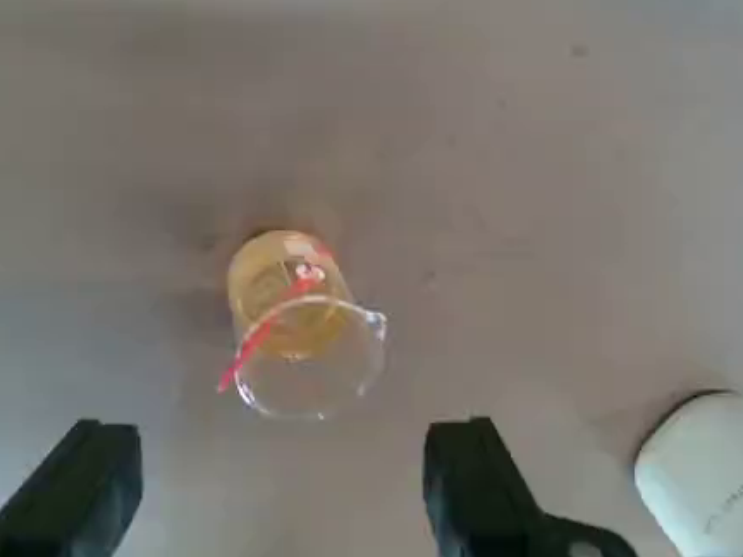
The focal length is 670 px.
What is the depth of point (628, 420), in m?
0.550
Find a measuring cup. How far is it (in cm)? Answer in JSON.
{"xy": [312, 355], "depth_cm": 39.4}
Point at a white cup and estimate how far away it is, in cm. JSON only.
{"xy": [724, 473], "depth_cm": 49.0}
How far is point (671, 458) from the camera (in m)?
0.531
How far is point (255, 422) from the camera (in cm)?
47.0
